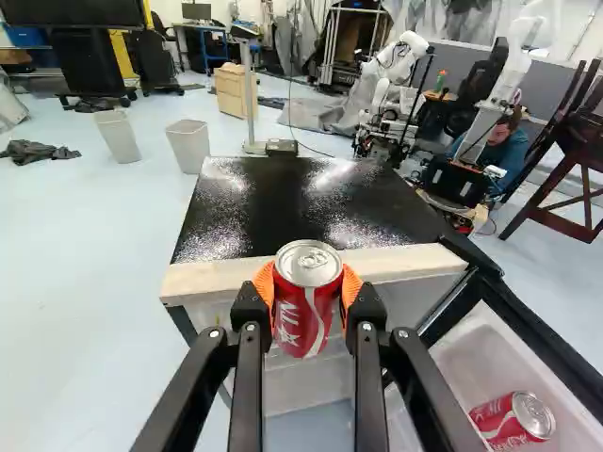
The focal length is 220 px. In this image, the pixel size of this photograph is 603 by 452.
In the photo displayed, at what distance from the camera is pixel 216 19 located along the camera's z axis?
232.48 inches

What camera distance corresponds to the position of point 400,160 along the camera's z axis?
7.620 ft

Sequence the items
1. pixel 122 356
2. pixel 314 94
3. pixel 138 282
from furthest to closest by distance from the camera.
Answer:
pixel 314 94, pixel 138 282, pixel 122 356

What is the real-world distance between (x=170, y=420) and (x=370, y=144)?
98.30 inches

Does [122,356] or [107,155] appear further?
[107,155]

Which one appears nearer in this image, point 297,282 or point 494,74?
point 297,282

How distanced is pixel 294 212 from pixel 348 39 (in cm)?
546.4

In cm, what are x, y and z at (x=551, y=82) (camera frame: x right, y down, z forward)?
(254.9, -161.8, 226.1)

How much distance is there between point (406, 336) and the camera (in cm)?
12.2

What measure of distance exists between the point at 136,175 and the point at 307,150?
5.695ft

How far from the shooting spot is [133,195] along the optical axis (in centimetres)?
167.7

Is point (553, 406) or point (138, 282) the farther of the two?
point (138, 282)

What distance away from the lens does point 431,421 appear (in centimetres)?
8.6

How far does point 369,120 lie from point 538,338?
231.6 centimetres

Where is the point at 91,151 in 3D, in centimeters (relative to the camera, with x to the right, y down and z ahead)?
(-211.3, -81.9, 213.3)

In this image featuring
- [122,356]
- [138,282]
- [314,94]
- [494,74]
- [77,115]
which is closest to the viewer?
[122,356]

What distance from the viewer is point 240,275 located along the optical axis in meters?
0.30

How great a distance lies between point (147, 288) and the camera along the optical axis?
43.80 inches

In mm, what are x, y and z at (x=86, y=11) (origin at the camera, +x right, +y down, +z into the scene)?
(-2520, -2523, 2346)

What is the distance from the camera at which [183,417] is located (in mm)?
86

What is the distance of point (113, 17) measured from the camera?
242.6 cm

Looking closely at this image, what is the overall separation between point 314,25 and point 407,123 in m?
6.97

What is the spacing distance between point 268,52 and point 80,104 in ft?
18.16
